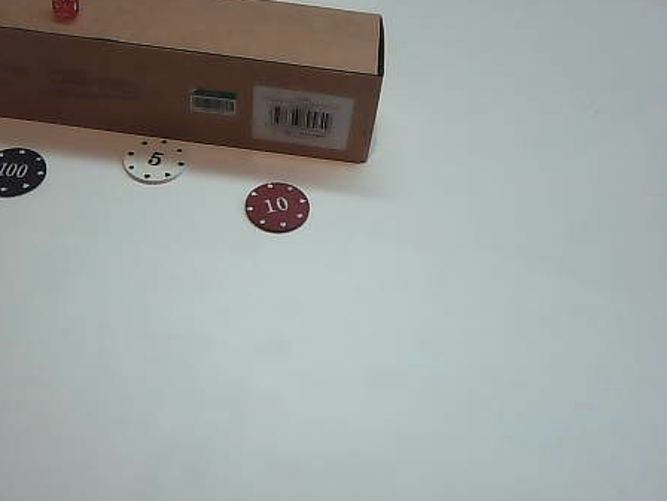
Camera-to-spot at pixel <378, 361> range? (in centimeters) Just the number. 34.7
Give me the depth of the spot at pixel <508, 33>. (in centimeters) Just the number. 55.2
So which is further, the spot at pixel <160, 170> or the spot at pixel <8, 458>? spot at pixel <160, 170>
quick q: the spot at pixel <152, 167> under 70 cm from the cam? Return a boolean. true
Does the spot at pixel <14, 87> fall at a range of less than 20 cm from the camera? Return a boolean. false
